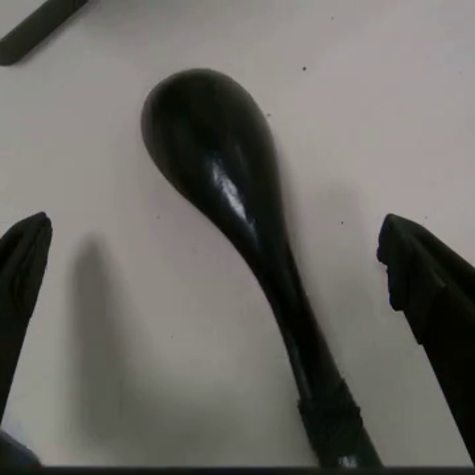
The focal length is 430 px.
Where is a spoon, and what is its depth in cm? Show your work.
Location: (222, 157)
Opposite edges: (173, 74), (362, 419)
Span in pixels = √((362 − 173)² + (419 − 74)²) = 393 px
Physical span ≈ 12.3 cm
Depth = focal length × physical span ÷ span in pixels = 430 × 12.3 ÷ 393 = 13.5 cm
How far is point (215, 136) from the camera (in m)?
0.13
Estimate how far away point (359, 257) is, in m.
0.15
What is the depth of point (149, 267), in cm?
14.8
